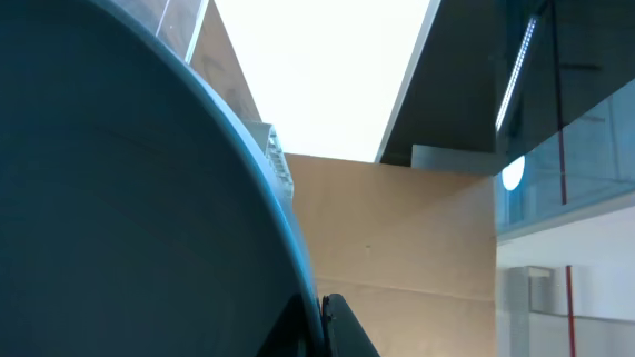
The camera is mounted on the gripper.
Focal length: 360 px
depth reading for the point at [617, 77]	2.16 metres.
estimated depth of the point at [494, 30]	2.15 metres.
the point at [488, 47] camera distance	2.22 metres.
